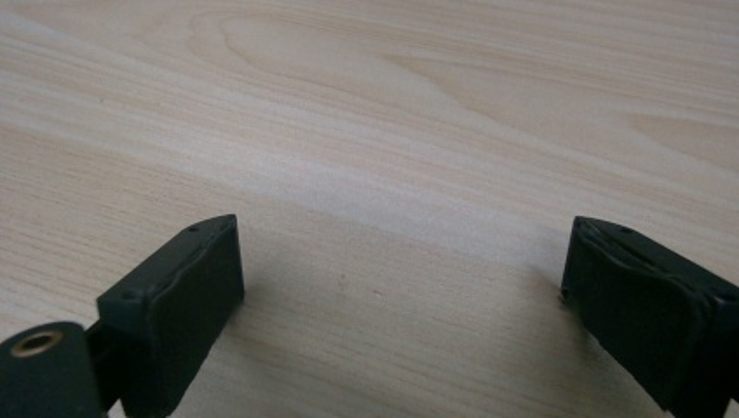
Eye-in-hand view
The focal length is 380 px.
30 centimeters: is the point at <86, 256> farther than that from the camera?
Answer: no
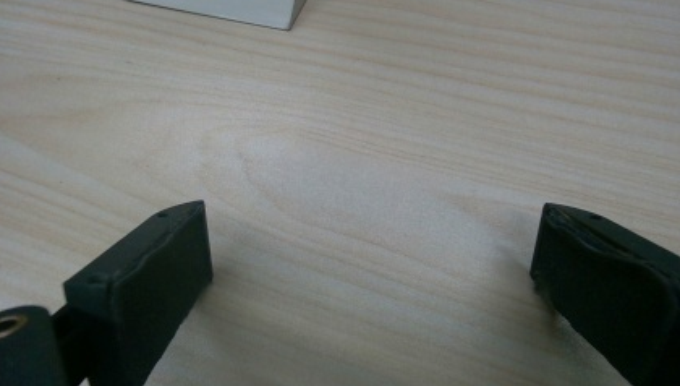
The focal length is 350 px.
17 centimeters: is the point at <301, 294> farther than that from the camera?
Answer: no
